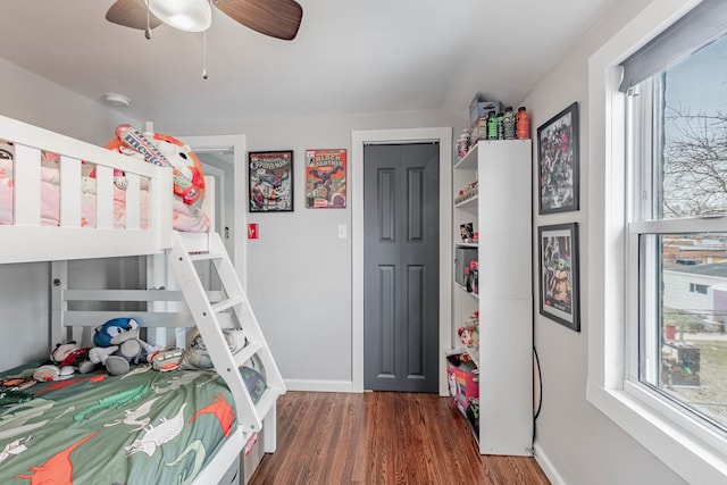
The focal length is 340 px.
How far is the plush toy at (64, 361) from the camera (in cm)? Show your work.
Opposite edges: (75, 341), (39, 381)
True size ≈ 29.4 cm
Size in pixels = √((75 − 39)² + (381 − 341)²) = 54 px
Depth = focal length × true size / size in pixels = 340 × 29.4 / 54 = 185.1 cm
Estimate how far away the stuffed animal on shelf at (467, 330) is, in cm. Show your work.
Opposite edges: (475, 310), (475, 347)
True size ≈ 25.0 cm
Size in pixels = 347 − 310 = 37 px
Depth = focal length × true size / size in pixels = 340 × 25.0 / 37 = 229.7 cm
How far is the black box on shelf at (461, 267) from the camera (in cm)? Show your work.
Opposite edges: (466, 246), (464, 286)
True size ≈ 27.8 cm
Size in pixels = √((466 − 464)² + (286 − 246)²) = 40 px
Depth = focal length × true size / size in pixels = 340 × 27.8 / 40 = 236.3 cm
